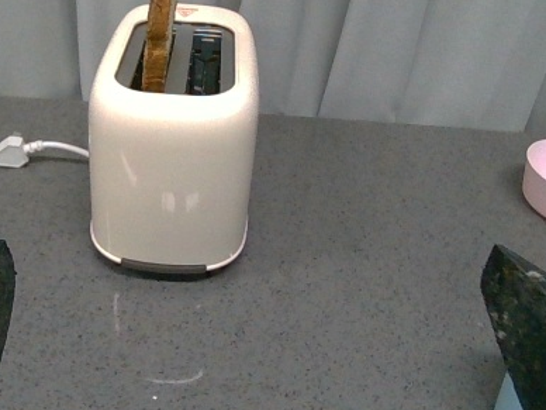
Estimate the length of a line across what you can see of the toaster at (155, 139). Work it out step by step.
True size ≈ 12.2 cm
Edges: (89, 139), (255, 139)
Size in pixels = 255 - 89 = 166 px
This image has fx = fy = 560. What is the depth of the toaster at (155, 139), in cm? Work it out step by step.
Depth = focal length * true size / size in pixels = 560 * 12.2 / 166 = 41.2 cm
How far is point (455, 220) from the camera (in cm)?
55.7
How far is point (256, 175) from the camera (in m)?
0.60
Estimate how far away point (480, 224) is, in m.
0.55
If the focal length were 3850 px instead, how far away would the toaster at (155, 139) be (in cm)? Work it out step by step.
Depth = focal length * true size / size in pixels = 3850 * 12.2 / 166 = 283.0 cm
